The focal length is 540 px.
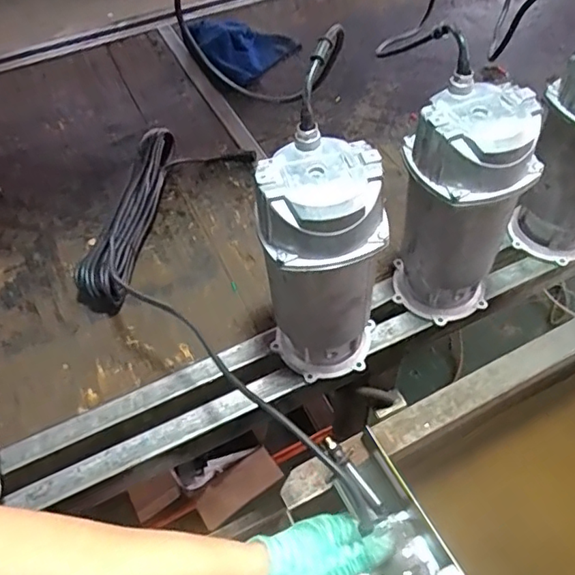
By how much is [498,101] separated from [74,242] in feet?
2.22

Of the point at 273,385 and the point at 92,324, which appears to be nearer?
the point at 273,385

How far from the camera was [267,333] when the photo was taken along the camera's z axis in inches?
29.54

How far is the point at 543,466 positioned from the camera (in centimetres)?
79.1

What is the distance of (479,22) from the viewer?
1265 millimetres

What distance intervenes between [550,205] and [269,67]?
2.346 feet

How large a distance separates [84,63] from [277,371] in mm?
924

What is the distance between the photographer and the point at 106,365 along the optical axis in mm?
752

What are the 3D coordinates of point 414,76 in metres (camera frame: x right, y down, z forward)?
(0.260, -0.434, 1.098)

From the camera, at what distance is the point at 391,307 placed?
78.6cm

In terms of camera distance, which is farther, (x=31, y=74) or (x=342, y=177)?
(x=31, y=74)

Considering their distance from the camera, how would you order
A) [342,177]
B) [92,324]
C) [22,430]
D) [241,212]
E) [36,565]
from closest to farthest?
[36,565] < [342,177] < [22,430] < [92,324] < [241,212]

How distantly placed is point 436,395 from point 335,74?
2.394 feet

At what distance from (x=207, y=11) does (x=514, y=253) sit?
0.99m

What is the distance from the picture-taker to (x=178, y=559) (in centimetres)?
39.1

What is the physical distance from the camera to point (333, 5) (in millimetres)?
1365

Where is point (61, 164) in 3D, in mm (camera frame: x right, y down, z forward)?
(-441, -240, 1048)

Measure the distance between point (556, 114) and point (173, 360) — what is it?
0.59 meters

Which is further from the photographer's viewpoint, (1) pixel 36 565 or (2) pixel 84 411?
(2) pixel 84 411

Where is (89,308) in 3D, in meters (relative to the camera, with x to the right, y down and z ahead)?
(-0.296, 0.032, 0.802)

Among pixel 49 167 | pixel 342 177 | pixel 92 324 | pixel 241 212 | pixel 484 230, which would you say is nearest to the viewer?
pixel 342 177

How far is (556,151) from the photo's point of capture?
0.68 m

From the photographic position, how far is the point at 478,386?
2.259ft
